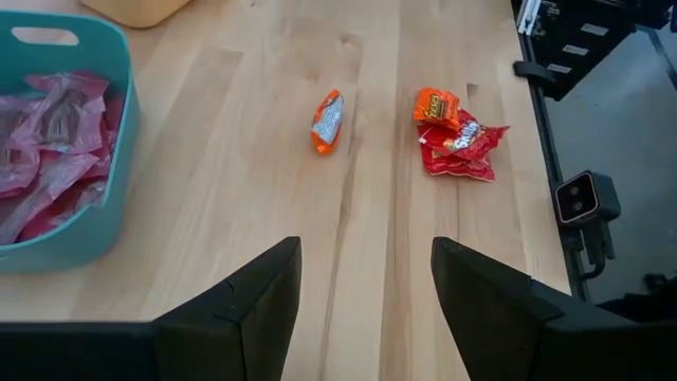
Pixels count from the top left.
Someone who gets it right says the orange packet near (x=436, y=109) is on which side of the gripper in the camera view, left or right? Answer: right
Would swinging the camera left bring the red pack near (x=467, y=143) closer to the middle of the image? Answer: no
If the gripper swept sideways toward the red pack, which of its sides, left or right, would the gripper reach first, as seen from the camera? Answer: left
